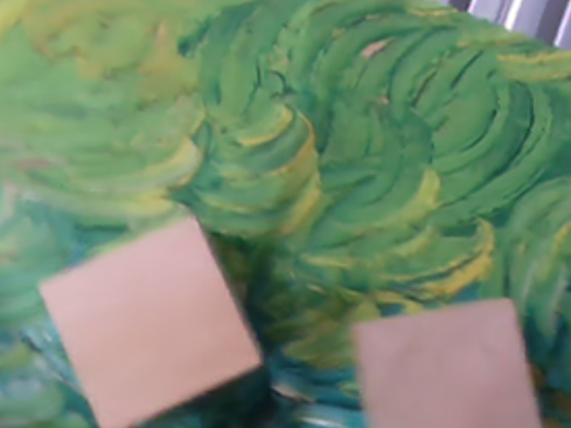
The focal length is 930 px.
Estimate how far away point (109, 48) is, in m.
0.394
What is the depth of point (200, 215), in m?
0.391
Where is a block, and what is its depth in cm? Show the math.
Pixel: (443, 362)
Endpoints: (363, 407), (531, 377)
Span in pixels = sqrt((531 - 363)^2 + (407 - 377)^2) = 171 px
Real span ≈ 6.1 cm
Depth = focal length * real span / span in pixels = 930 * 6.1 / 171 = 33.2 cm
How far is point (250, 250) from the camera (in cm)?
39.1
